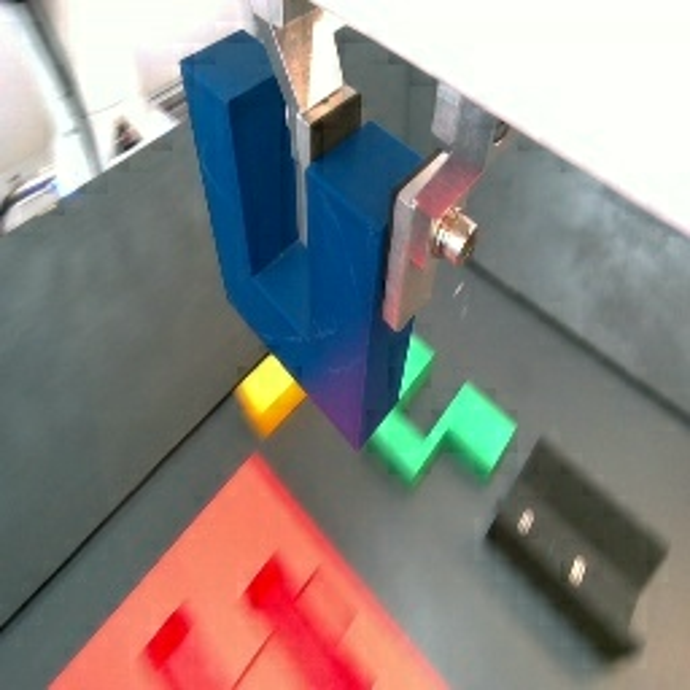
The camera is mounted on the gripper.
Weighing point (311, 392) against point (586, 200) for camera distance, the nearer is point (311, 392).
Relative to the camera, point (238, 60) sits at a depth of 0.17m.
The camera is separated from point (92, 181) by 0.39m.
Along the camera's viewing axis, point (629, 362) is 0.47m out.
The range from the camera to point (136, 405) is 0.42m.
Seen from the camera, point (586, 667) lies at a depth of 0.34m.
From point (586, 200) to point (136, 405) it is 0.53m.
